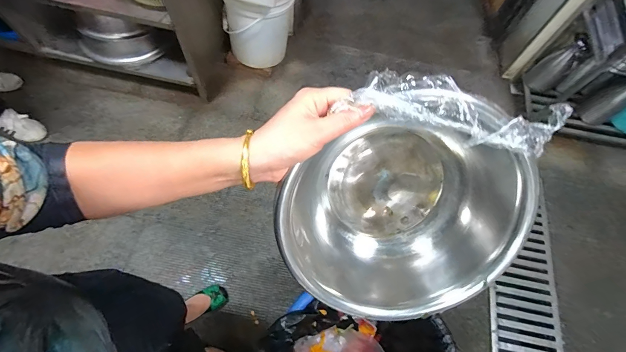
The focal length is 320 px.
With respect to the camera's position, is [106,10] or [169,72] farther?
[169,72]

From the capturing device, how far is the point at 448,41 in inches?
77.21

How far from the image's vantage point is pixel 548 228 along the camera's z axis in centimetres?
147.9

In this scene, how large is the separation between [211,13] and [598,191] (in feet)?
6.652

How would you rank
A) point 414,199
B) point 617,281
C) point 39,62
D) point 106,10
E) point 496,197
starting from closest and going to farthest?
point 496,197
point 414,199
point 106,10
point 617,281
point 39,62

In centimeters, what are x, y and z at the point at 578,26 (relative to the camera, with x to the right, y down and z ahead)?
(120.2, -67.8, 143.6)

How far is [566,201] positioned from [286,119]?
68.81 inches

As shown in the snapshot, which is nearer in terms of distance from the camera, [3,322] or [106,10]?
[3,322]

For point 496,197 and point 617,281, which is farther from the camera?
point 617,281

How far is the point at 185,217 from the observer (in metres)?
1.367

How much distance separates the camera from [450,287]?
0.408m

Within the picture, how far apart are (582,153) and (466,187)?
5.210ft

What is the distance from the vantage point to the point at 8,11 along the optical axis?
1.300 metres

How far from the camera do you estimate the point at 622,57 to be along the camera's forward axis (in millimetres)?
1173

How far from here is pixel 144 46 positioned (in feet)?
4.674

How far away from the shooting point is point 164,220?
53.14 inches

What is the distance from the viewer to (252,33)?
1.425 meters

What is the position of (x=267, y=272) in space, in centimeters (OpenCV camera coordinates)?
(-18.9, 40.3, 131.5)

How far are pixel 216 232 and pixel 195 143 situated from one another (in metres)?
1.125

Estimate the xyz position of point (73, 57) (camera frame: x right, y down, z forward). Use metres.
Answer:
(-1.119, -0.554, 1.477)

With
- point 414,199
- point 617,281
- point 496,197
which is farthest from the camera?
point 617,281

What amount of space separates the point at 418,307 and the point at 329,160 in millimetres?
222

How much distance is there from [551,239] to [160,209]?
1759 mm
